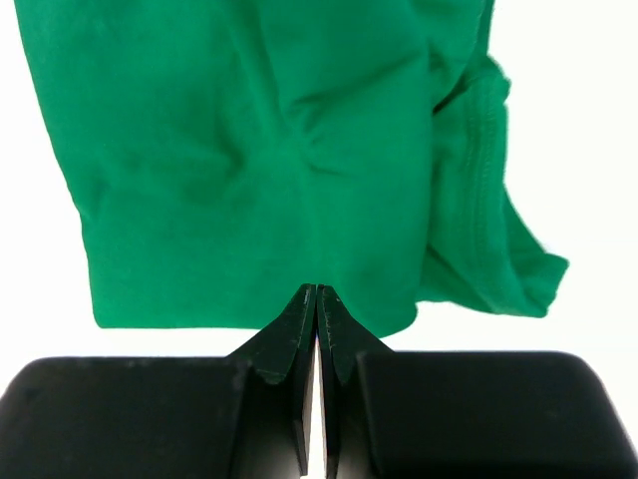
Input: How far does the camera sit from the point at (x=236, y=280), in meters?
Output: roughly 0.198 m
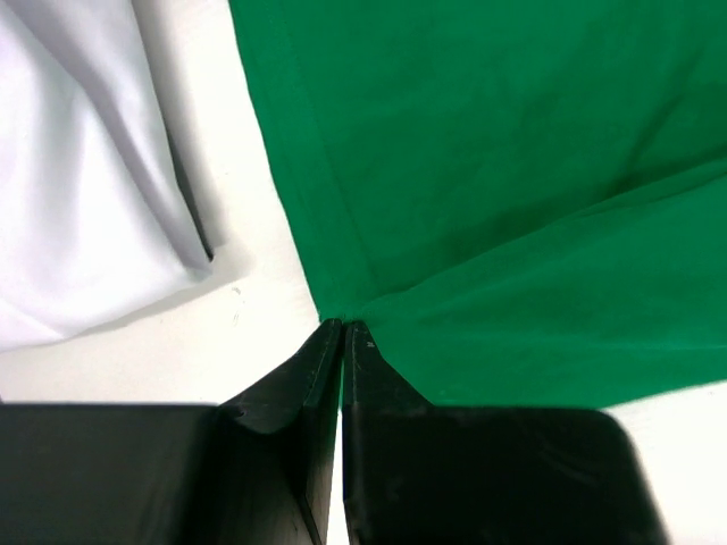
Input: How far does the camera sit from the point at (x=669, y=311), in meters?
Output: roughly 0.194 m
